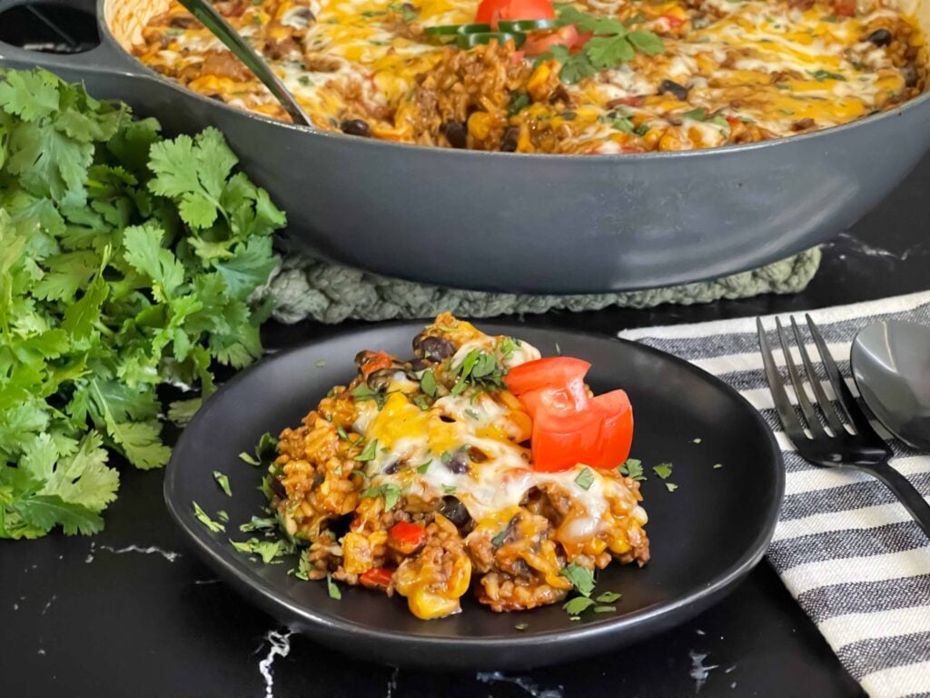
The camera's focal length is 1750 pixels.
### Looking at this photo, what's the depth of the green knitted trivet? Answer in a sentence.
Its depth is about 80.0 centimeters.

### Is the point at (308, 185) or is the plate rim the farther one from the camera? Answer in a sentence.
That's the point at (308, 185).

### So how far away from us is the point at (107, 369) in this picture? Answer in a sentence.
The point at (107, 369) sits about 69.4 centimeters away.

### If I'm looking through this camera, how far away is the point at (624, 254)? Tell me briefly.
Approximately 73.3 centimeters.

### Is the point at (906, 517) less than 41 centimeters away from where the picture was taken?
no

